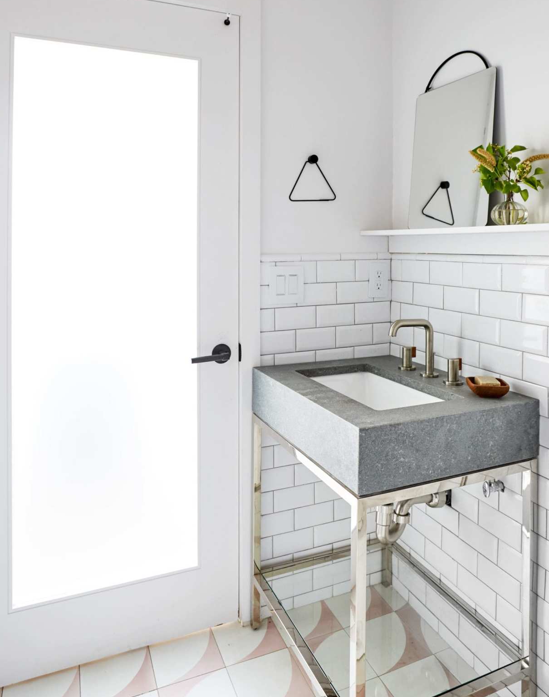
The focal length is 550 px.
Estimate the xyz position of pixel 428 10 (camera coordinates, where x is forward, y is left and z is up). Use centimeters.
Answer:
(184, -53, 117)

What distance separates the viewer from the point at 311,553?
2.11 meters

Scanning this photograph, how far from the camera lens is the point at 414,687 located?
147 cm

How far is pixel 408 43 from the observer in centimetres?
196

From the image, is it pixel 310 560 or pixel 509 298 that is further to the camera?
pixel 310 560

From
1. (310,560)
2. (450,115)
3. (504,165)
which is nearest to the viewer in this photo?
(504,165)

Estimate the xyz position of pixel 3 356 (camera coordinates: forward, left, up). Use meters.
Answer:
(1.65, 0.81, -0.02)

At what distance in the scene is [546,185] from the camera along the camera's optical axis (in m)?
1.42

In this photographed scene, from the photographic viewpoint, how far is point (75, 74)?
163 cm

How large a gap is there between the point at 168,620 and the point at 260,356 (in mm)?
966

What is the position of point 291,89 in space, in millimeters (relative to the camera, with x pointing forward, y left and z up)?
(1901, -59, 915)

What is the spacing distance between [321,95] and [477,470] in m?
1.39

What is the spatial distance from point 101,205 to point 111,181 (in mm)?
82

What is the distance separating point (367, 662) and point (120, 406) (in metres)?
1.06

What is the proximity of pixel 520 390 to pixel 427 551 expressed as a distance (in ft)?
2.53

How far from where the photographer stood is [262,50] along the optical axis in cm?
185

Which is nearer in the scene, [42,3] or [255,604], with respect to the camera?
[42,3]

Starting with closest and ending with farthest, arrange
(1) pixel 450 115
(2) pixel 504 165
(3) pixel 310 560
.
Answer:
(2) pixel 504 165 → (1) pixel 450 115 → (3) pixel 310 560

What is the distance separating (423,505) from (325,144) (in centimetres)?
137

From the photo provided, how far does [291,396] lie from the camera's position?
1630 millimetres

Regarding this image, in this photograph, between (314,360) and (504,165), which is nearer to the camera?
(504,165)

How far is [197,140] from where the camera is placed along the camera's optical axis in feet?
5.84

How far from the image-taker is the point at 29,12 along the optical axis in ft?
5.12
